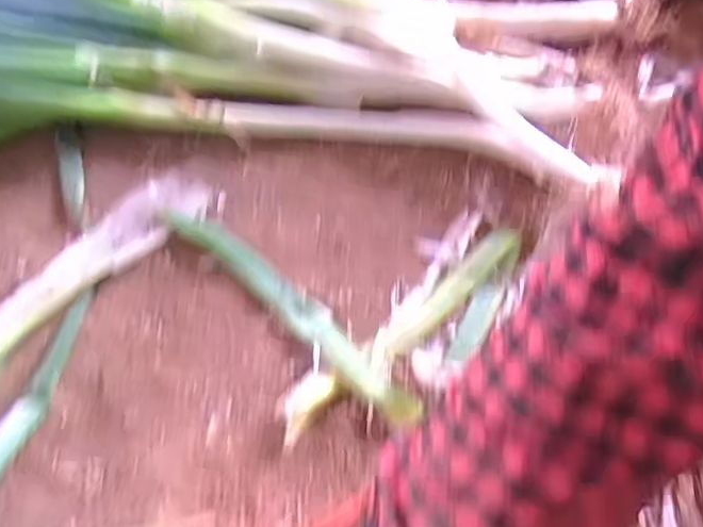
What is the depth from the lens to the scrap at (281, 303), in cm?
47.0
